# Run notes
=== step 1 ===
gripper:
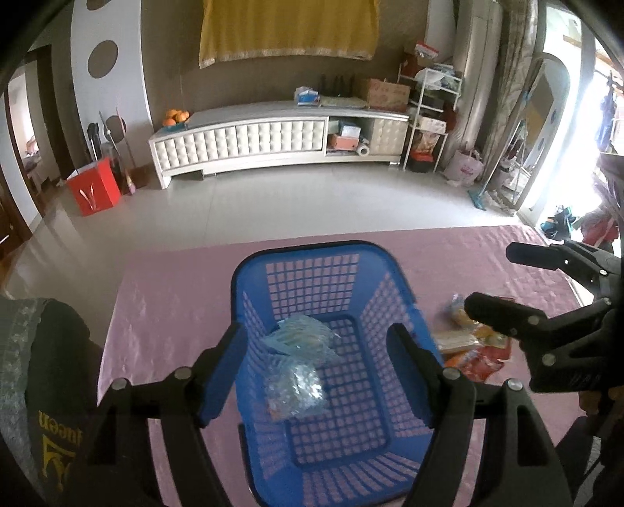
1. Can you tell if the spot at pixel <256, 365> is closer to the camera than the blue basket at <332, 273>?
Yes
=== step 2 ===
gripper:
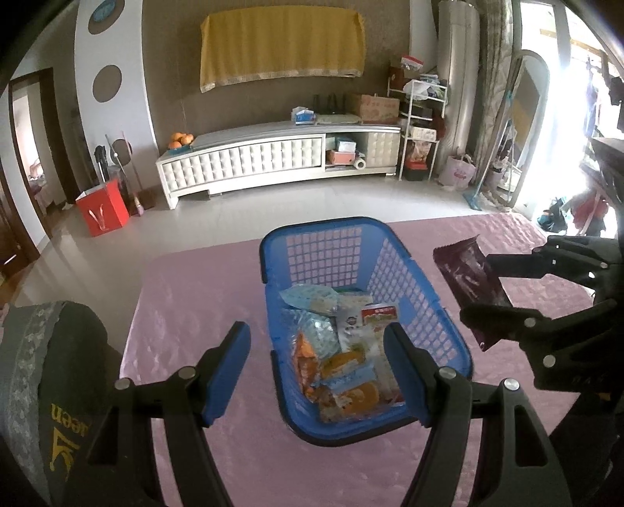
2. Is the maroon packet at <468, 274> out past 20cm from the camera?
No
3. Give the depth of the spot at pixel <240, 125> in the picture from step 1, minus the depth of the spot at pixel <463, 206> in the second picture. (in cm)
-29.5cm
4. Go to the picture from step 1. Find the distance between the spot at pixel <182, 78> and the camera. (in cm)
About 106.5cm
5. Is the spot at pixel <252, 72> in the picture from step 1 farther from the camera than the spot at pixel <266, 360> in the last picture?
Yes
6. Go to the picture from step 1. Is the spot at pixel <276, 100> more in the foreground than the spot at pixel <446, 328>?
No
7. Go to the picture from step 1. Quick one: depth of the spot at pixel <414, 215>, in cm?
About 126.6cm
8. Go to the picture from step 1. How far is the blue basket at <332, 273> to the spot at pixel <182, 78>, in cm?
About 172.9cm
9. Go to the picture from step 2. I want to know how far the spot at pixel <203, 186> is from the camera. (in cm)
About 142.8cm
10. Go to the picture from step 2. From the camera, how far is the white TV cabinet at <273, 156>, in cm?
About 142.7cm
